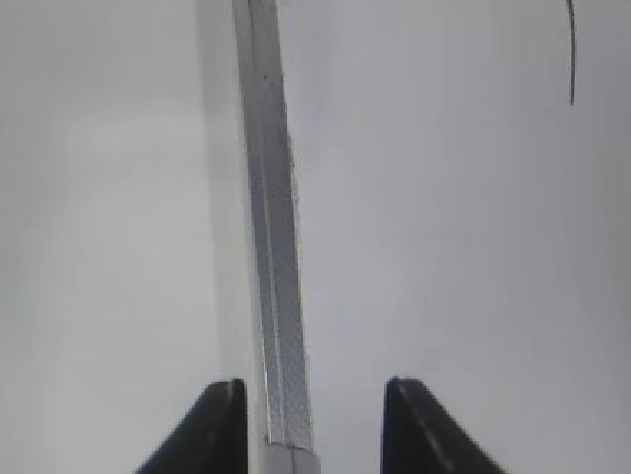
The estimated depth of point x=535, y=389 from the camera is 32.2 cm.
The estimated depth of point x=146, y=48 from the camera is 33.9 cm.
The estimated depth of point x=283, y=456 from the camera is 30.6 cm.
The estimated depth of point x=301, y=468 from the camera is 30.5 cm.
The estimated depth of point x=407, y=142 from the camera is 33.9 cm.
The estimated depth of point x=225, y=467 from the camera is 9.1 cm.
